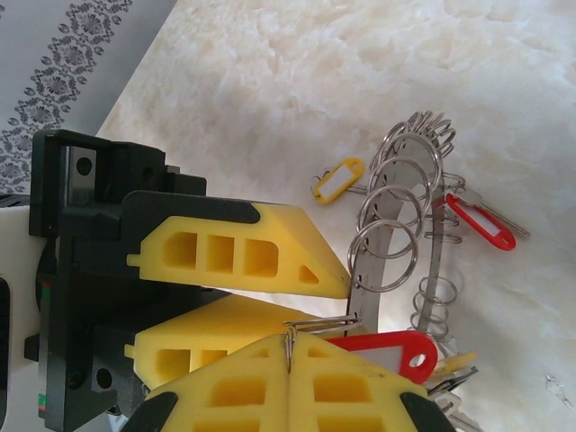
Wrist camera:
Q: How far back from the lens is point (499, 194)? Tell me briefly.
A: The camera is separated from point (499, 194) by 8.8 inches.
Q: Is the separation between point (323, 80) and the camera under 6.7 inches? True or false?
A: False
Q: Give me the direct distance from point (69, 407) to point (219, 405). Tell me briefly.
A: Between point (69, 407) and point (219, 405), the distance is 2.8 inches.
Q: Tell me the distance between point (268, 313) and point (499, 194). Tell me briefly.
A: The Euclidean distance from point (268, 313) to point (499, 194) measures 7.0 inches.
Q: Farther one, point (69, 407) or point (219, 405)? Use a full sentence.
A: Out of point (69, 407) and point (219, 405), the one further from the camera is point (69, 407).
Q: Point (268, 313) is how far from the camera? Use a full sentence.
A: As far as I can tell, point (268, 313) is 5.0 inches from the camera.
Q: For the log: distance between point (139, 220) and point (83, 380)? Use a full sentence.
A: The actual distance between point (139, 220) and point (83, 380) is close to 2.3 inches.
